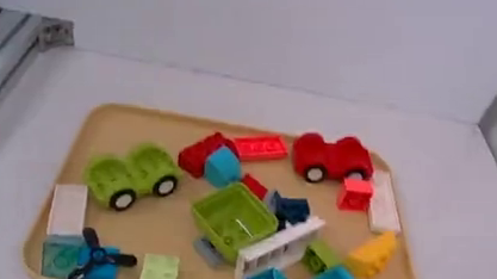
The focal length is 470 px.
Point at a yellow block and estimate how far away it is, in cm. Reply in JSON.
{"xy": [366, 262], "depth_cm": 45.2}
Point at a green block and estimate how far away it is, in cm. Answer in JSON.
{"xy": [160, 268], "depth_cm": 41.8}
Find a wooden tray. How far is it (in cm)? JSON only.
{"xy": [156, 227], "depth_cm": 47.4}
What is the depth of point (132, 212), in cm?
48.3
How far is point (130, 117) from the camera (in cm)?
58.7
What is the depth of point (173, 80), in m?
0.667
